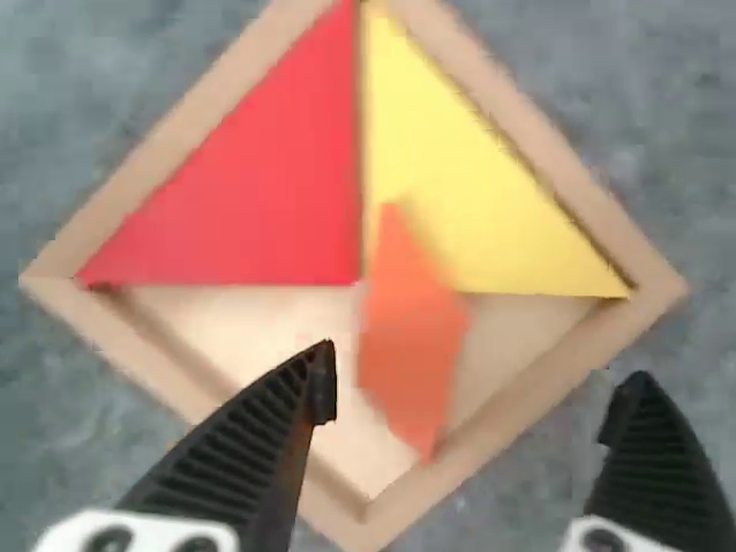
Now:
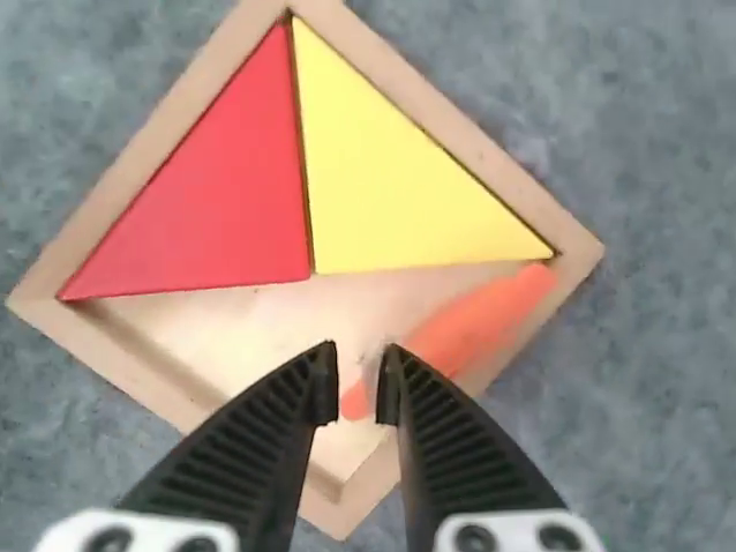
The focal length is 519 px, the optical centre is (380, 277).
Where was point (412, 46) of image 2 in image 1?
[491, 34]
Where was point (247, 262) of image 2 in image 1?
[289, 263]
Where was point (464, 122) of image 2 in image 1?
[543, 126]
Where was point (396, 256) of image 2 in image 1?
[452, 269]
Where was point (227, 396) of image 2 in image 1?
hidden
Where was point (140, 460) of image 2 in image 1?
hidden
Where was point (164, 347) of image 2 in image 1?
[191, 344]
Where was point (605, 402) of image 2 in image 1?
hidden
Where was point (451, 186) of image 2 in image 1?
[522, 196]
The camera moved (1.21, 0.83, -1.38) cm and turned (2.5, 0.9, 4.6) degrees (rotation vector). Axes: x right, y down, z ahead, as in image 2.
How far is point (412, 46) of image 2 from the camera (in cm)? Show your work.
Match in image 1: (491, 34)
Lens distortion: small
With the camera's turn undone = (491, 34) rotated by (-2.5, -0.9, -4.6) degrees = (462, 54)
Disparity in x = 462 − 412 = 50 px
Pixels from centre = 462 − 380 = 82 px
Depth = (focal length × move right − pixels from centre × move ahead) / disparity = (519 × 1.21 − 82 × (-1.38)) / 50 = (627.99 − (-113.16)) / 50 = 741.15 / 50 = 14.8 cm
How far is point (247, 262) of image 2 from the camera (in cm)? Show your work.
Match in image 1: (289, 263)
Lens distortion: small
With the camera's turn undone = (289, 263) rotated by (-2.5, -0.9, -4.6) degrees = (281, 293)
Disparity in x = 281 − 247 = 34 px
Pixels from centre = 281 − 380 = -99 px
Depth = (focal length × move right − pixels from centre × move ahead) / disparity = (519 × 1.21 − (-99) × (-1.38)) / 34 = (627.99 − 136.62) / 34 = 491.37 / 34 = 14.5 cm
